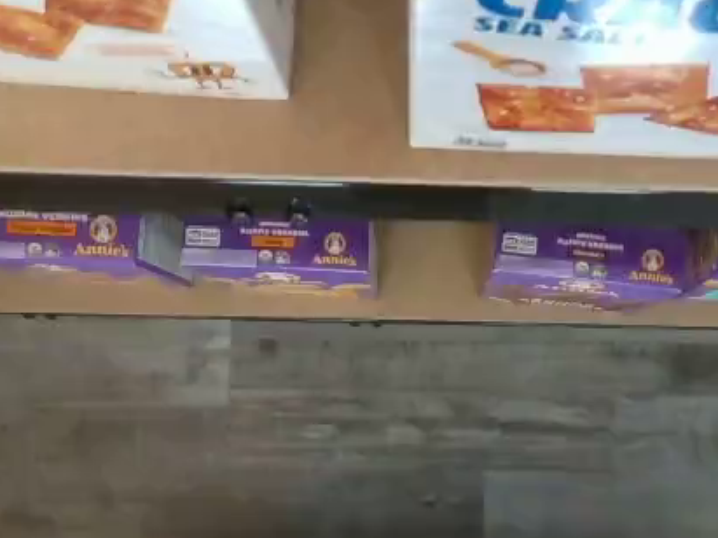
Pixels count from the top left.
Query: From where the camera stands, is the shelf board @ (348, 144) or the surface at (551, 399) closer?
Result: The shelf board @ (348, 144)
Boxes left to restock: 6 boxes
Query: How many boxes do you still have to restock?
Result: 6 boxes
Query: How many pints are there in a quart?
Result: 2 pints
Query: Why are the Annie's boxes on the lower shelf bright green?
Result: They aren't green; they're mostly purple.
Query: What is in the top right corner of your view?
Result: It is a white box with sea salt crackers pictured on it.
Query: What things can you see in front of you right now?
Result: Snack boxes, shelves and a floor
